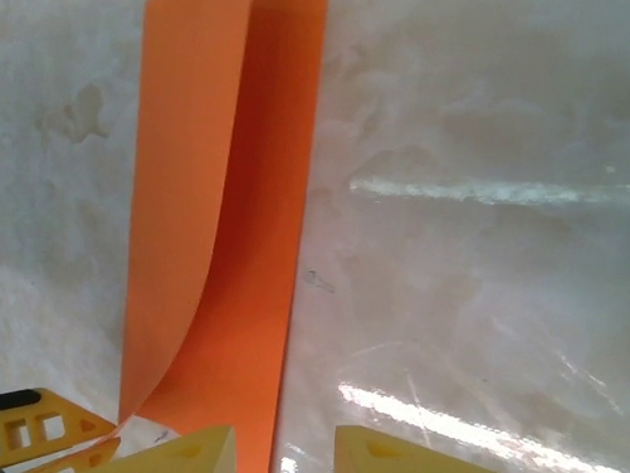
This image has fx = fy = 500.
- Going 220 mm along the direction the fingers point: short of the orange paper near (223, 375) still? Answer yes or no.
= No
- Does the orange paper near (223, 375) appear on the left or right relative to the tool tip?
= left
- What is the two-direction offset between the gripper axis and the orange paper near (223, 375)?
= Left: 25 mm, down: 60 mm
